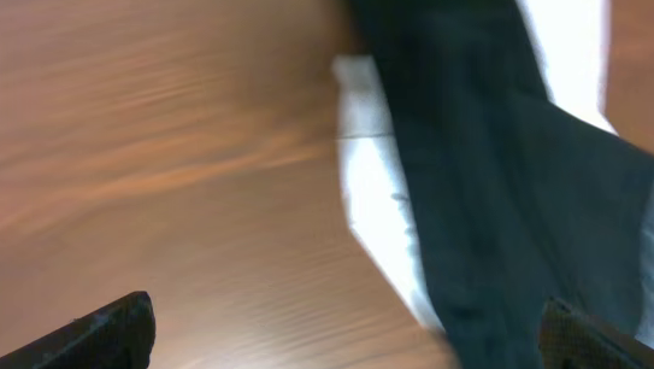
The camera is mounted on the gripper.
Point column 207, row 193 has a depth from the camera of 12.4 inches.
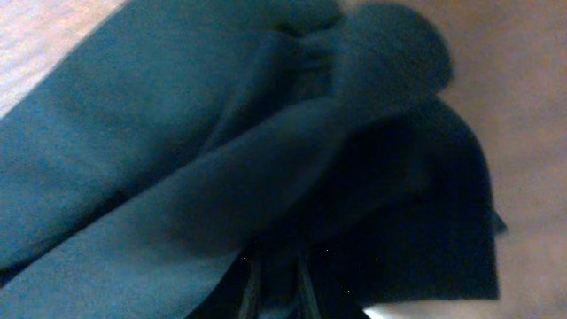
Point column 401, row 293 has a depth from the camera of 3.6 inches.
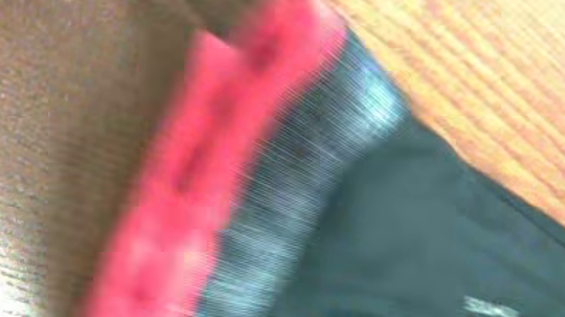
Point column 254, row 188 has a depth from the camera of 7.3 inches.
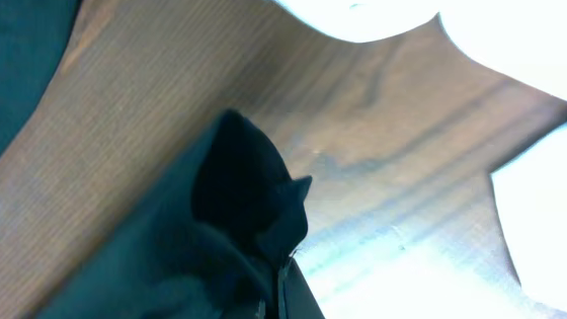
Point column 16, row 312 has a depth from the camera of 10.2 inches.
